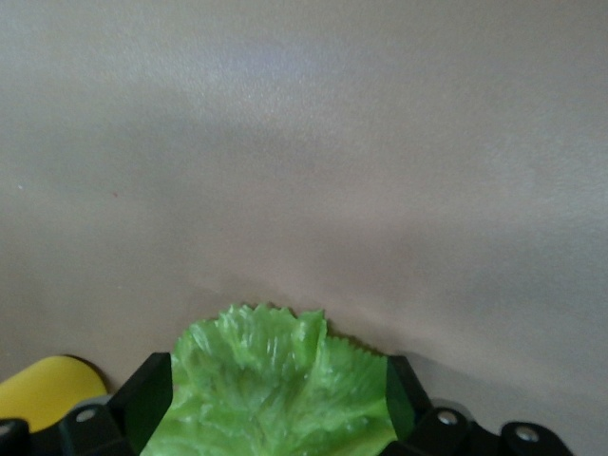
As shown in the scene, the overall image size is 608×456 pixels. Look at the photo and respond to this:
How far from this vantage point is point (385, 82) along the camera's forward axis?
135 millimetres

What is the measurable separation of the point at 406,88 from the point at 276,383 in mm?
125

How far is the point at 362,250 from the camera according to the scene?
146 mm

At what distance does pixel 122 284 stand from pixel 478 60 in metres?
0.176

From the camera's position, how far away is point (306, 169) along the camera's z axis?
0.146m

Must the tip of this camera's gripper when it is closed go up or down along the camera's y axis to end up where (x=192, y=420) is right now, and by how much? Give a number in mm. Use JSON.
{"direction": "down", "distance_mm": 23}

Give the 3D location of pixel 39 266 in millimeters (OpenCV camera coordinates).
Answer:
(-133, 18, 181)

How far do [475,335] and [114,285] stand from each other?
0.161m

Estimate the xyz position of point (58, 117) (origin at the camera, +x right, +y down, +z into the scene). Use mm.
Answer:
(-113, -51, 165)

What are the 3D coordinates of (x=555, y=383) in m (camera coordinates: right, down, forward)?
(0.095, 0.059, 0.139)

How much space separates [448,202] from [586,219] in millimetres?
47

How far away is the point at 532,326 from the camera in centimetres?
13.8

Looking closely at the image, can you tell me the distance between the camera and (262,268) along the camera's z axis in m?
0.156

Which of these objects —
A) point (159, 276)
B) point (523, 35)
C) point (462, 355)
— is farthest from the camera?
point (159, 276)

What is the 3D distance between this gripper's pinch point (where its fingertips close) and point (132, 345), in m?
0.074

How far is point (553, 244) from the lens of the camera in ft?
0.432

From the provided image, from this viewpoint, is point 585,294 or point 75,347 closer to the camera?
point 585,294

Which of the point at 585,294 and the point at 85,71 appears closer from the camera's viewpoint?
the point at 585,294

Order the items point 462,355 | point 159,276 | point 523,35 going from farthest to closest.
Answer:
point 159,276, point 462,355, point 523,35

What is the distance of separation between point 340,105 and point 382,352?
0.329 feet

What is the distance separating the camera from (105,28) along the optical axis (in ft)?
0.505

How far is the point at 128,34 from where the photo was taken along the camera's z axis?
0.500 feet

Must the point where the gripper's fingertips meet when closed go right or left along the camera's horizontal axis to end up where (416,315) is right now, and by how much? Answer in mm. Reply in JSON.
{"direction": "right", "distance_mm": 55}

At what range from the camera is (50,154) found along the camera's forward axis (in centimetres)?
16.9

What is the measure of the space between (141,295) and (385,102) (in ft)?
0.449

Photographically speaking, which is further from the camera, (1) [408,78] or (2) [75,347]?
(2) [75,347]

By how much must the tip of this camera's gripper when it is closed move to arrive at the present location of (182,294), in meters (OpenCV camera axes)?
(-0.045, -0.031, 0.003)
